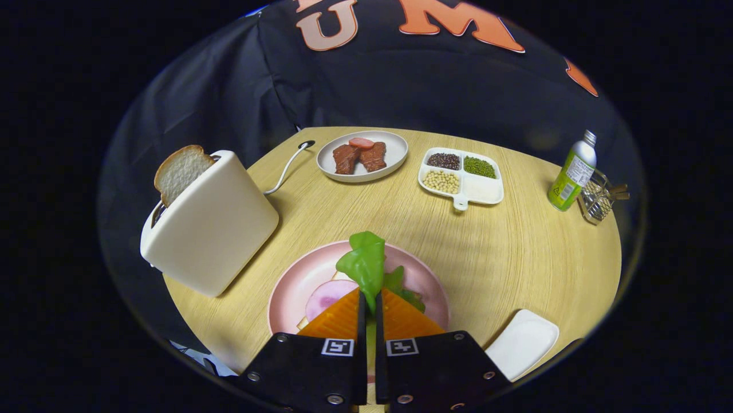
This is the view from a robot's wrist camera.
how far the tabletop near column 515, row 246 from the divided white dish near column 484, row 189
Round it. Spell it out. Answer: Twelve centimetres.
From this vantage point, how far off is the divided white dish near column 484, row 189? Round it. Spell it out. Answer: Twenty-eight centimetres.
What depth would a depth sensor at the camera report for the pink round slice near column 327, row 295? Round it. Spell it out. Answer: Eighteen centimetres.
